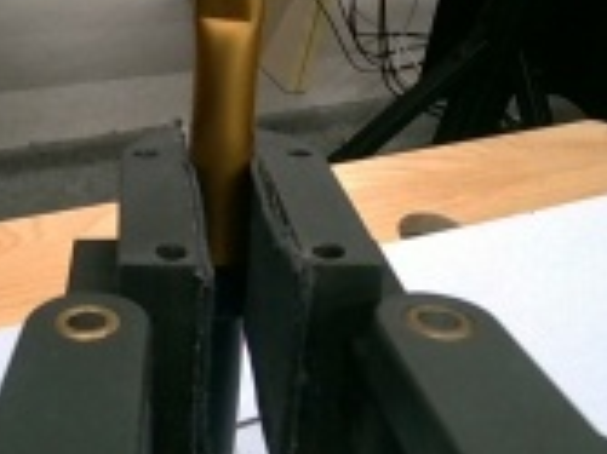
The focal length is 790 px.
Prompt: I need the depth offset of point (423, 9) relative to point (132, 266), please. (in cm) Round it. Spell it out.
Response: one hundred ninety-eight centimetres

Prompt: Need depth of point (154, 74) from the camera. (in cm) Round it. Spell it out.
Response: one hundred seventy-three centimetres

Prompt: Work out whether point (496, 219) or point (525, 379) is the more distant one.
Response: point (496, 219)

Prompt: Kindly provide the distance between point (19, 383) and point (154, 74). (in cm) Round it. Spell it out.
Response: one hundred seventy-three centimetres

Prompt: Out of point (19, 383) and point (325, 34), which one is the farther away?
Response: point (325, 34)

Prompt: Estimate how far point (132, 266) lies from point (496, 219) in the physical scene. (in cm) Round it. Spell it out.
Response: forty-six centimetres

